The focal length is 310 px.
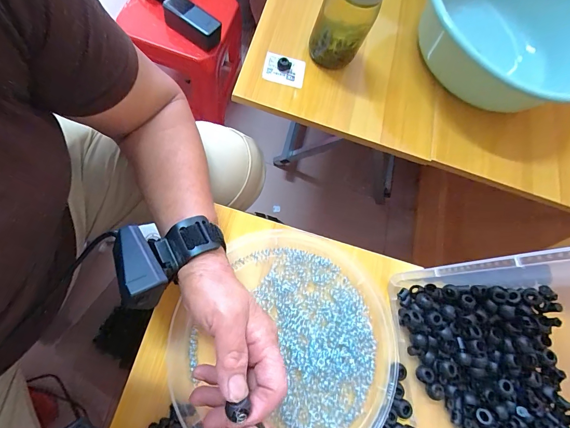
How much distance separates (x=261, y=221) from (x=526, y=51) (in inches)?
20.39

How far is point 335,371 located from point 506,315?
7.75 inches

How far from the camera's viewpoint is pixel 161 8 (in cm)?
65.8

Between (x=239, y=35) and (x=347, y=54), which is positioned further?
(x=239, y=35)

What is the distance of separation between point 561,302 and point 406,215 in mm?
811

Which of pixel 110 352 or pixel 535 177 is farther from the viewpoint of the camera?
pixel 110 352

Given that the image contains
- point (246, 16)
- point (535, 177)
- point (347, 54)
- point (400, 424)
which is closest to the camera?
point (400, 424)

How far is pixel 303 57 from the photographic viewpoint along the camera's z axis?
452 millimetres

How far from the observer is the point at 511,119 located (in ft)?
1.693

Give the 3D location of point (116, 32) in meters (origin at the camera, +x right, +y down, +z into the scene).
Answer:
(-0.147, -0.158, 0.257)

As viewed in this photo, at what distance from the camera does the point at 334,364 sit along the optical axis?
13.12 inches

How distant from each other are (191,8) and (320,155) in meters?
0.452

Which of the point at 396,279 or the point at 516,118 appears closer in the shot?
the point at 396,279

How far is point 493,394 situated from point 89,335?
771mm

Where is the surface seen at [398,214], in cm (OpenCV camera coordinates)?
(40.7, -0.1, 115.6)

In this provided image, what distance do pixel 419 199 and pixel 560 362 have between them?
77.4 centimetres

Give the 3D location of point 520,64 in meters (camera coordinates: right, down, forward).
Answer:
(0.393, -0.252, 0.544)

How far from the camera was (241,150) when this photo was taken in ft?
1.344

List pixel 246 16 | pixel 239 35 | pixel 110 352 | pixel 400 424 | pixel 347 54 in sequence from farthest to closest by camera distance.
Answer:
1. pixel 246 16
2. pixel 239 35
3. pixel 110 352
4. pixel 347 54
5. pixel 400 424

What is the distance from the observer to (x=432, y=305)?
0.363 m

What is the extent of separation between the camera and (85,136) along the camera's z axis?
368 millimetres

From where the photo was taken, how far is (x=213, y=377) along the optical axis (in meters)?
0.260

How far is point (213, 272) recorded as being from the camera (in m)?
0.251
